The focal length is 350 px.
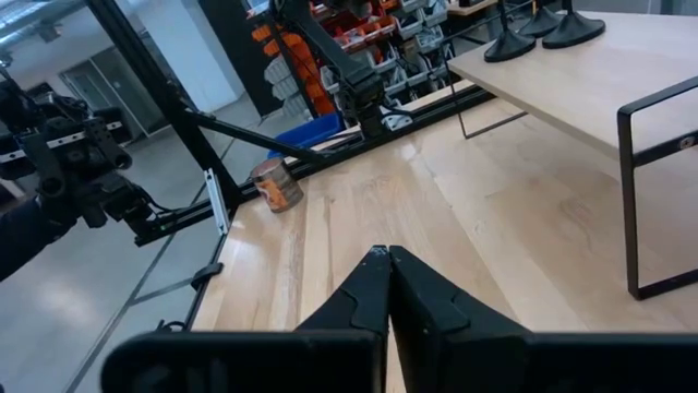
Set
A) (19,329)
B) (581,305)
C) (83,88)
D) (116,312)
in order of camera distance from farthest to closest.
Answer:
(83,88)
(19,329)
(116,312)
(581,305)

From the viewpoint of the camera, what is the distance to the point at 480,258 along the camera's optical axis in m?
0.41

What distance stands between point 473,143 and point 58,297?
398.3 centimetres

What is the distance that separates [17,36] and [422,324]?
20.141 ft

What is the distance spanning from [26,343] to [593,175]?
3780mm

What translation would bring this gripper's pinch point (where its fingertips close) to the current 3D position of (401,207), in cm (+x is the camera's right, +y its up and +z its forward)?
(6.9, 0.6, 44.9)

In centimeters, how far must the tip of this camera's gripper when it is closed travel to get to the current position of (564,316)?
28.9

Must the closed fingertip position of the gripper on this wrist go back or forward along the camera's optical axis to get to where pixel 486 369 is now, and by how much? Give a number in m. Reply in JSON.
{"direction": "back", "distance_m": 0.066}

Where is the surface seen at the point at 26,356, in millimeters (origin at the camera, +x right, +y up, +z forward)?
(-2362, -1138, 2546)

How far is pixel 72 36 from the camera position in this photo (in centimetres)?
430.2

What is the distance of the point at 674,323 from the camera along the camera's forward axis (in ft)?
0.91

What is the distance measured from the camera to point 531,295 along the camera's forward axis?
34.7 centimetres

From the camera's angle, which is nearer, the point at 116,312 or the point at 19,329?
the point at 116,312

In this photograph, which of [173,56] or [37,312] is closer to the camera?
[37,312]

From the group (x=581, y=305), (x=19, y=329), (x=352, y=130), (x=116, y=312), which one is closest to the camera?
(x=581, y=305)

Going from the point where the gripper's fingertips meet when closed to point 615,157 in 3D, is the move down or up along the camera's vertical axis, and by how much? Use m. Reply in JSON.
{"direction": "up", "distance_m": 0.049}

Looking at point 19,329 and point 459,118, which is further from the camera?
point 19,329

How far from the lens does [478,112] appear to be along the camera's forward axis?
72.3cm

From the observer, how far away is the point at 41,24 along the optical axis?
4.21 m

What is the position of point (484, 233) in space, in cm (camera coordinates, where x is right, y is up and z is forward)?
(16.7, -4.2, 44.1)

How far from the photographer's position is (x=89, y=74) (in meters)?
4.55

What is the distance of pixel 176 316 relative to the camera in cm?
218.7

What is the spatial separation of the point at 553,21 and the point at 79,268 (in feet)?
14.65

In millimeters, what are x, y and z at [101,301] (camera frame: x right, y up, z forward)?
(-1977, -808, 2767)

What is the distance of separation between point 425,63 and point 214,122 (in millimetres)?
1957

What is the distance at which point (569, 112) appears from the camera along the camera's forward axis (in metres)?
0.31

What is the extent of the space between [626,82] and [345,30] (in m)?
2.27
